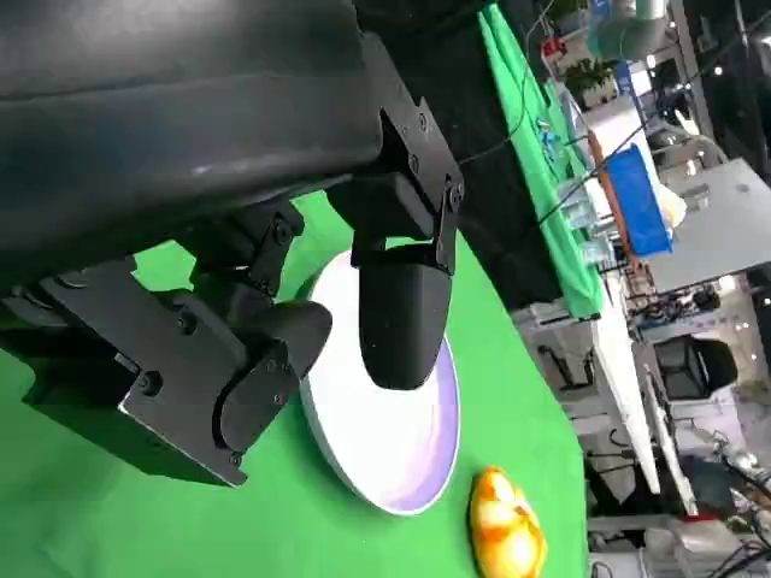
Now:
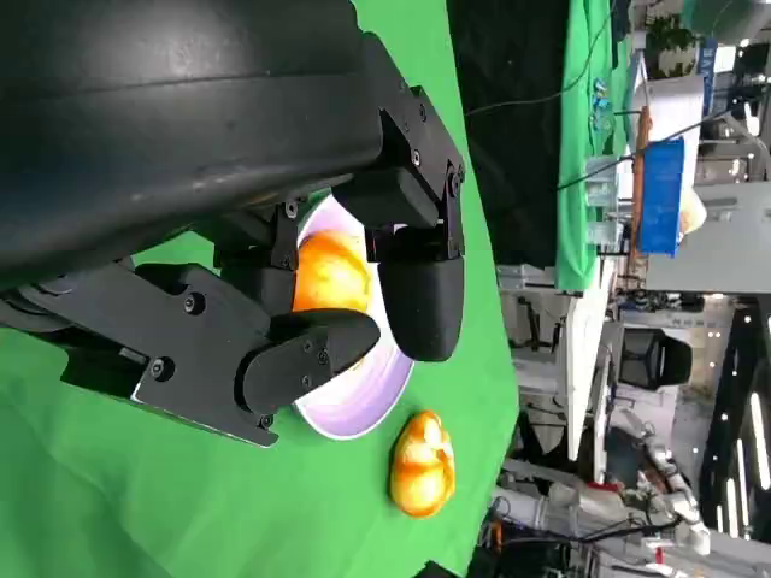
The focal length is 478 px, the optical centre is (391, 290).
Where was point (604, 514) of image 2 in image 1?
[714, 549]
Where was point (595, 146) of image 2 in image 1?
[558, 174]
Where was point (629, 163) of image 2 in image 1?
[595, 180]
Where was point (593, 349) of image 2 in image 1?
[631, 371]
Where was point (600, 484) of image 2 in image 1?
[696, 516]
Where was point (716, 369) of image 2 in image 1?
[759, 360]
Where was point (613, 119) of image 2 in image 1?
[565, 149]
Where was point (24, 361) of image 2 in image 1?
[52, 492]
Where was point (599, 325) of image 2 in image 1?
[627, 346]
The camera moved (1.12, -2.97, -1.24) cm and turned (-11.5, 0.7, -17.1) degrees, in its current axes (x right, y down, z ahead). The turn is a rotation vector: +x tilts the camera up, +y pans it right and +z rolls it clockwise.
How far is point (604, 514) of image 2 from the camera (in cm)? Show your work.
Same point in image 1: (714, 549)
Lens distortion: small
With the camera's turn undone = (714, 549) rotated by (11.5, -0.7, 17.1) degrees = (608, 507)
Shift in y = 507 - 514 = -7 px, too small to triangulate
Estimated depth ~ 205.5 cm
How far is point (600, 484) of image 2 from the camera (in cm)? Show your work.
Same point in image 1: (696, 516)
Lens distortion: small
With the camera's turn undone = (696, 516) rotated by (11.5, -0.7, 17.1) degrees = (604, 477)
Shift in y = 477 - 484 = -7 px, too small to triangulate
Estimated depth ~ 217.0 cm
